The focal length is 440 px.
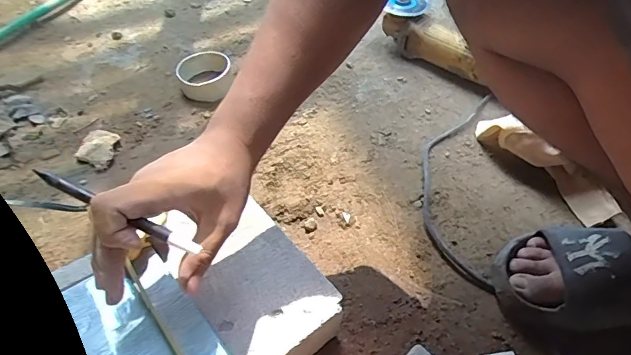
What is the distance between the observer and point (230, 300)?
1.374ft

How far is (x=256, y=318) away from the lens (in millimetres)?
411

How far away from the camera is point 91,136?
0.65 metres

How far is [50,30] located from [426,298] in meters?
0.85

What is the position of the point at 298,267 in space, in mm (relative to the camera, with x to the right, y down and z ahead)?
(-17, 92, 453)

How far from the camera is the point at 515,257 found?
533mm

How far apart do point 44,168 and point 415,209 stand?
0.52 meters

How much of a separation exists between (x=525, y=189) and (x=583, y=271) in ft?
0.58

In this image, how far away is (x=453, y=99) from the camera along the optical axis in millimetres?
763

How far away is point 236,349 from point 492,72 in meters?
0.33

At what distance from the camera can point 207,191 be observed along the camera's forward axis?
1.081ft

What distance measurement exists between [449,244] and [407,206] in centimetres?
7.3

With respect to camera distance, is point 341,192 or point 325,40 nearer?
point 325,40

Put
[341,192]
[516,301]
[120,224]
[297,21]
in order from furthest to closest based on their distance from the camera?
1. [341,192]
2. [516,301]
3. [297,21]
4. [120,224]

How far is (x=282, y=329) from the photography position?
1.337 feet

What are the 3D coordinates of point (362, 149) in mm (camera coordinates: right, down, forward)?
(73, -43, 677)

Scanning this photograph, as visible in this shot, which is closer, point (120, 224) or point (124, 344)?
point (120, 224)

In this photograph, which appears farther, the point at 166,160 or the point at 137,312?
the point at 137,312

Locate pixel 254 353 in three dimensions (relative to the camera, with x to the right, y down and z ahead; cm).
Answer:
(-5.4, 15.5, 38.8)

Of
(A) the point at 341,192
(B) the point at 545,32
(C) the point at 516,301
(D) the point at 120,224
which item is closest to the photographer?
(D) the point at 120,224

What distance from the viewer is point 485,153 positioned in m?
0.68

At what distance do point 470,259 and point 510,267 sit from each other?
0.164 feet

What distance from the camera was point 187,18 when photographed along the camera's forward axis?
2.972 feet
